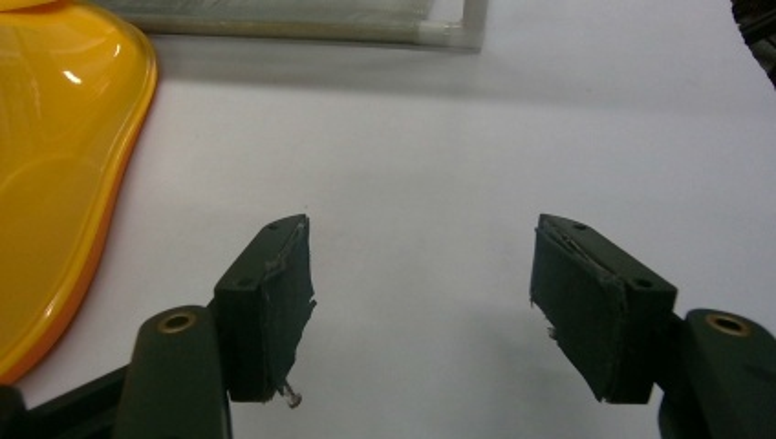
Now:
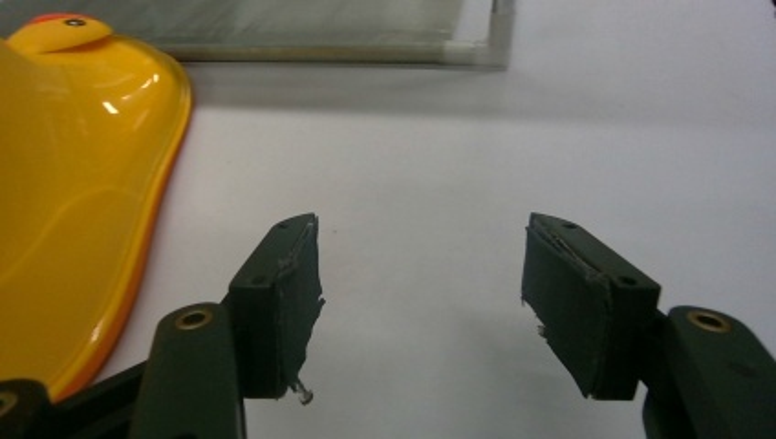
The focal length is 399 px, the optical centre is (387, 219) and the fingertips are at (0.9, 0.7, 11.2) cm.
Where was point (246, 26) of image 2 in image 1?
out of view
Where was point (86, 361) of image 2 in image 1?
[41, 335]
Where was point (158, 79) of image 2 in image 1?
[121, 49]
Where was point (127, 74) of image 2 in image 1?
[88, 41]
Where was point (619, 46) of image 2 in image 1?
[588, 33]
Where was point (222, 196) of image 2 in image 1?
[190, 170]
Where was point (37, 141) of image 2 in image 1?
out of view
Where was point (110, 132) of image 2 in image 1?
[68, 99]
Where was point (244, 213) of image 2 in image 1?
[213, 187]
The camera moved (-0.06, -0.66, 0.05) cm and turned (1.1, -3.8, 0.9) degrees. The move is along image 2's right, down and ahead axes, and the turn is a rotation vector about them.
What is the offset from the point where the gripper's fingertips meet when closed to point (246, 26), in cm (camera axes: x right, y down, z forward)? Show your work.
Same point in image 1: out of view, so can't triangulate
Depth ≈ 26.9 cm
Right of the camera = (x - centre x) · depth / focal length = (246 - 387) · 26.9 / 399 = -9.5 cm
Down from the camera = (y - centre y) · depth / focal length = (26 - 219) · 26.9 / 399 = -13.0 cm
From the fingertips = (right, down, depth) - fingertips = (-9.5, -13.0, 26.9) - (0.9, 0.7, 11.2) = (-10.4, -13.7, 15.7) cm
Would closing now pinch that exact spot? no
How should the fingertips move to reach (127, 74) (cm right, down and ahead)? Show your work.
Same point in image 1: (88, 41)
Lens distortion: small
With the camera's turn undone = (88, 41) rotated by (-1.1, 3.8, -0.9) degrees = (127, 62)
Parallax in y = 62 - 74 = -12 px
Pixels from centre = 62 - 219 = -157 px
Depth = (focal length · move down - pixels from centre · move ahead) / parallax = (399 · (-0.66) - (-157) · 0.05) / (-12) = (-263.34 - (-7.85)) / (-12) = -255.49 / (-12) = 21.3 cm
Right of the camera ≈ -14.1 cm
Down from the camera ≈ -7.8 cm
From the fingertips = (right, down, depth) - fingertips = (-14.1, -7.8, 21.3) - (0.9, 0.7, 11.2) = (-15.0, -8.5, 10.1) cm
Would closing now pinch that exact spot? no
